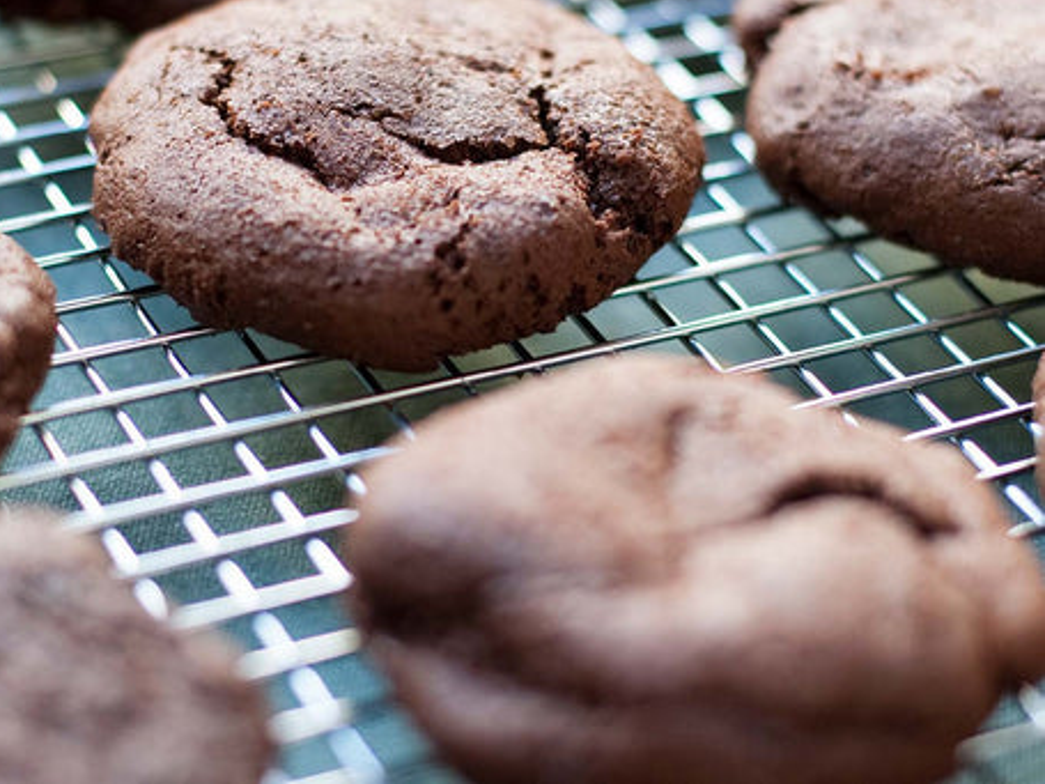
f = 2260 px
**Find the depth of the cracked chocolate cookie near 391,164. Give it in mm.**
I'd estimate 277 mm.

